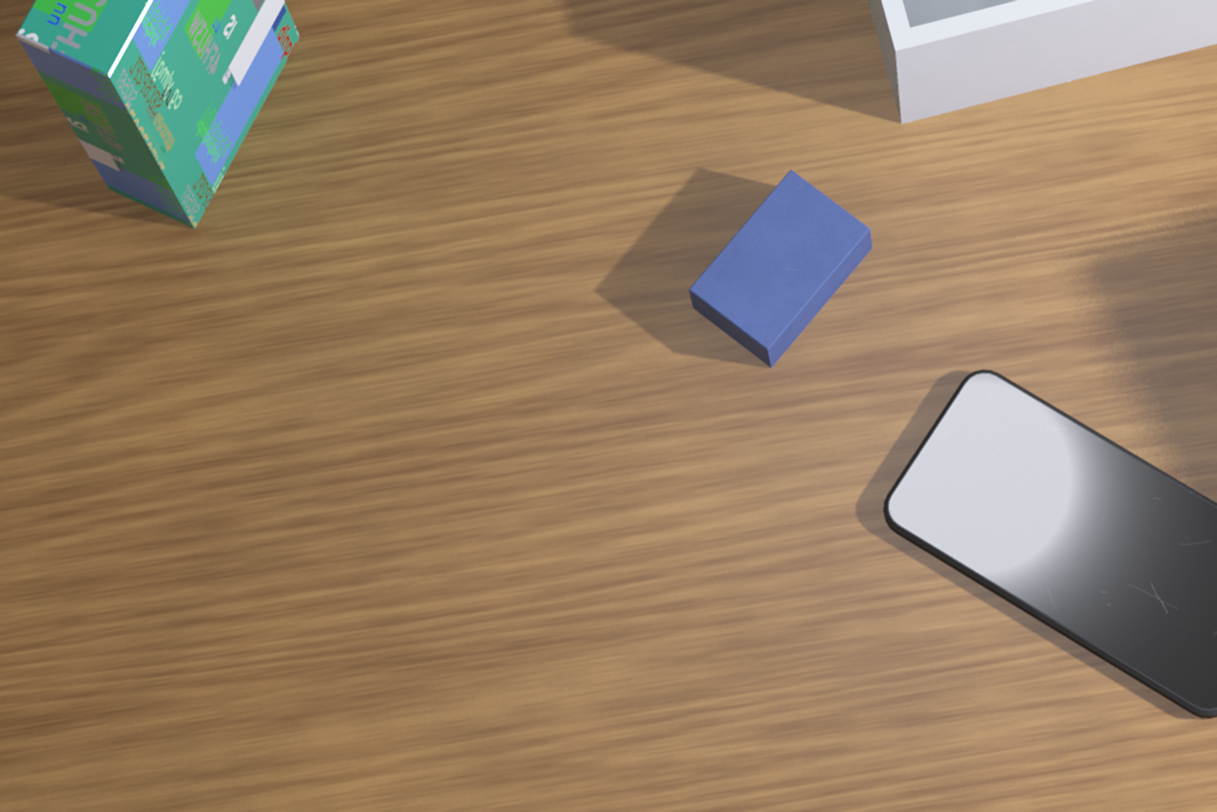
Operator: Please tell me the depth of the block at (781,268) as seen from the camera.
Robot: It's about 160cm away.
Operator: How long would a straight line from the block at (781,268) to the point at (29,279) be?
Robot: Close to 28cm.
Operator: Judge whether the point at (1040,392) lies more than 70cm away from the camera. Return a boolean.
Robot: True
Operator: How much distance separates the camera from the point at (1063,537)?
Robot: The camera is 157cm from the point at (1063,537).
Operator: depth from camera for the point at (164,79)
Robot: 154cm from the camera.
